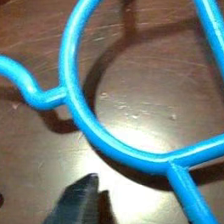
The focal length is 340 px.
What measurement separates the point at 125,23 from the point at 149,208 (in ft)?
0.255

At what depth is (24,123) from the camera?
0.444 ft

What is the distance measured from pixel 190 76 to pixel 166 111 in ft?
0.057

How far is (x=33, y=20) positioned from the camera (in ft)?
0.521

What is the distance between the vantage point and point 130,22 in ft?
0.480

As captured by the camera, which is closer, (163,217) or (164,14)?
(163,217)

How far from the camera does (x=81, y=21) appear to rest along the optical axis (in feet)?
0.408

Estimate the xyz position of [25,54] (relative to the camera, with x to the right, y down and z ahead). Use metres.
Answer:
(-0.036, -0.024, 0.151)

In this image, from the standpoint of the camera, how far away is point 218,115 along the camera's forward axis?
0.404 ft

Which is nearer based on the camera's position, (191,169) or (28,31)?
(191,169)

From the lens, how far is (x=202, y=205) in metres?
0.095

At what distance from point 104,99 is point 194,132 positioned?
0.121 feet

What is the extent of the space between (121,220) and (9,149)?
0.166 ft

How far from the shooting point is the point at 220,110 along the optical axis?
12.4 cm

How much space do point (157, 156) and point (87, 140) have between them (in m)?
0.033

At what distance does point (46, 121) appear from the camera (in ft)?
0.441

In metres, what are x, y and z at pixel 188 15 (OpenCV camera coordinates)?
(0.032, -0.040, 0.143)

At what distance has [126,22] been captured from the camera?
14.7 cm

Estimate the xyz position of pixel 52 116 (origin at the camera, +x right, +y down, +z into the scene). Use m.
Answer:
(-0.022, 0.002, 0.135)
